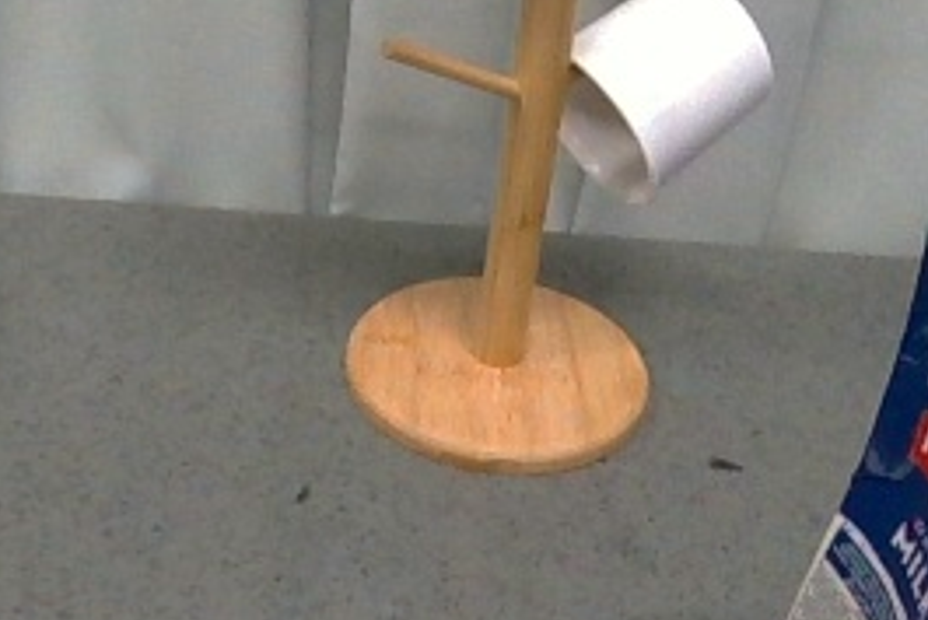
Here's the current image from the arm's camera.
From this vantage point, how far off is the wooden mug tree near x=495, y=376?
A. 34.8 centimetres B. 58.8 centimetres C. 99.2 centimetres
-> B. 58.8 centimetres
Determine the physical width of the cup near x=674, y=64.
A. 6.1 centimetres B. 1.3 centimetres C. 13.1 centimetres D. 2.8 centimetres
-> A. 6.1 centimetres
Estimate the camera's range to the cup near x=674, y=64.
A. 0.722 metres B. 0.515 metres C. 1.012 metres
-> B. 0.515 metres
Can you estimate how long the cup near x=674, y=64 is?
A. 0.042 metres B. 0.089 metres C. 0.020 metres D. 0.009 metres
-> B. 0.089 metres
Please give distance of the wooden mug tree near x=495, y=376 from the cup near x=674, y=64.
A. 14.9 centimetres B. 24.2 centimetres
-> A. 14.9 centimetres
